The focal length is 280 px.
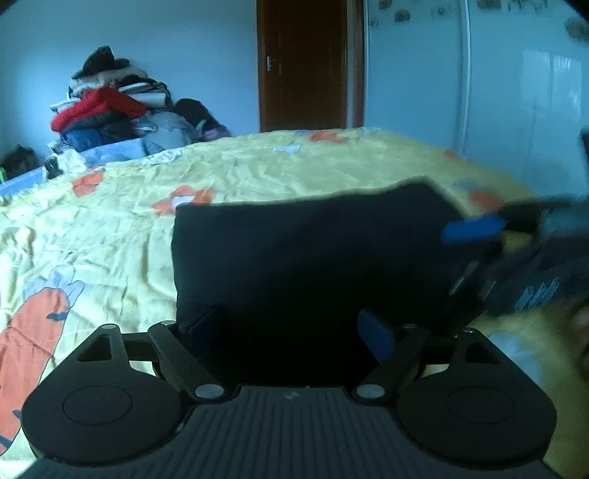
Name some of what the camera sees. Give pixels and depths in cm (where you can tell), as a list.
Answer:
- yellow carrot-print bedspread (110, 228): 28.7 cm
- black pants (305, 258)

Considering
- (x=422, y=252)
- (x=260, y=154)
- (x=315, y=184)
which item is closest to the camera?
(x=422, y=252)

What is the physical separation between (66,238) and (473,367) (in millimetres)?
409

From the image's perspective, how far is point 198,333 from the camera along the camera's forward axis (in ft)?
0.37

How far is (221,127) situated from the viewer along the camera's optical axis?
2117mm

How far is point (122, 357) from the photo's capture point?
68mm

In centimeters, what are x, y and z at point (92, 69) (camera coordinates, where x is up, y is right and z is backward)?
(127.1, -142.5, -124.9)

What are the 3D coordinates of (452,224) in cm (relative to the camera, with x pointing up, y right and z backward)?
(2.0, 14.4, -21.5)

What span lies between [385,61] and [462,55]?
1.754ft

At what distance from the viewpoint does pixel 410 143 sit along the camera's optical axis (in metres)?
0.59

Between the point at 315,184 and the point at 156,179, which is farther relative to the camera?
the point at 156,179

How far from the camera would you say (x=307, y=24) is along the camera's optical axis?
6.305 feet

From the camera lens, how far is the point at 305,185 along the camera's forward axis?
0.37 m

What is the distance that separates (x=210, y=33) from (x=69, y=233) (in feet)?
7.83

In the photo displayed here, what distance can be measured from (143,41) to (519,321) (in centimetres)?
272.0

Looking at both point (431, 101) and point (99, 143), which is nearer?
point (431, 101)

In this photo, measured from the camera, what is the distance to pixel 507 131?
2.042ft

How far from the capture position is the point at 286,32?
6.317 feet
